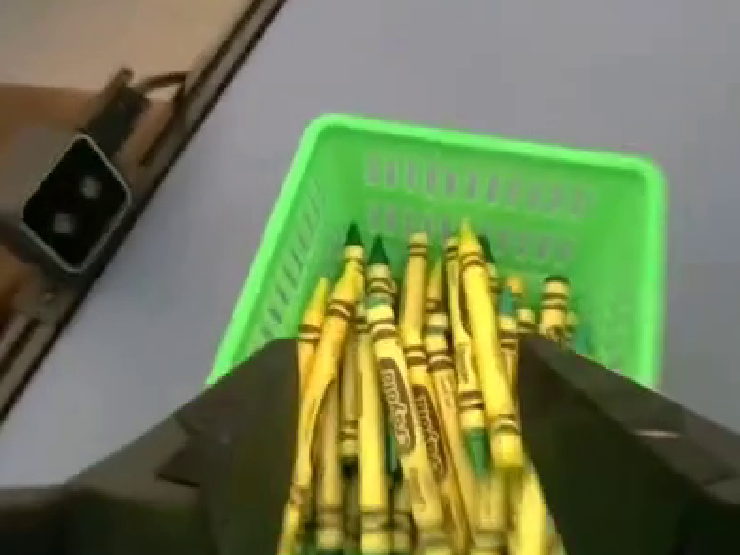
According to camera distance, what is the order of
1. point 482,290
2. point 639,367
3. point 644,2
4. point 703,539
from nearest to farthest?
point 703,539
point 639,367
point 482,290
point 644,2

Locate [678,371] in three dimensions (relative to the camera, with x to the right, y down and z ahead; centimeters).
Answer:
(10.7, 3.3, 21.5)

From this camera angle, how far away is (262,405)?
0.079m

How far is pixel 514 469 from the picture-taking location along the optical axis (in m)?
0.169

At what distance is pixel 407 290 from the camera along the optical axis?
0.217 meters

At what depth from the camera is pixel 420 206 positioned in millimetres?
220

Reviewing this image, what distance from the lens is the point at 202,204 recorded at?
26.5 centimetres

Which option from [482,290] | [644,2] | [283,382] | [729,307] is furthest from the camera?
[644,2]

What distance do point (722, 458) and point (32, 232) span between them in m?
0.214

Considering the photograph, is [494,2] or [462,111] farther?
[494,2]

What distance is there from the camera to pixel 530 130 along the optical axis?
0.269m

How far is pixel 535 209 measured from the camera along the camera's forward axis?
20.8 cm

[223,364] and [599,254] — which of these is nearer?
[223,364]

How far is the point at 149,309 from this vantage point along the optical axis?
242 millimetres

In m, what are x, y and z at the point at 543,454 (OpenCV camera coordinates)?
(0.026, 0.027, 0.094)

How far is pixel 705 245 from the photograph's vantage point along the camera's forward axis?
0.237 metres

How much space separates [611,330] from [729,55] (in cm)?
18.0

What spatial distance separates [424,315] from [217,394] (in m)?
0.133

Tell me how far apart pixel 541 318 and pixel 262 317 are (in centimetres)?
9.4

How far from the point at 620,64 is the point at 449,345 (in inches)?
6.70

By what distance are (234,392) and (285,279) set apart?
0.369 feet

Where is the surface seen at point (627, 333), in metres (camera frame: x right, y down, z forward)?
(0.070, 0.015, 0.168)

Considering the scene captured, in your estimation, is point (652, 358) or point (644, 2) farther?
point (644, 2)
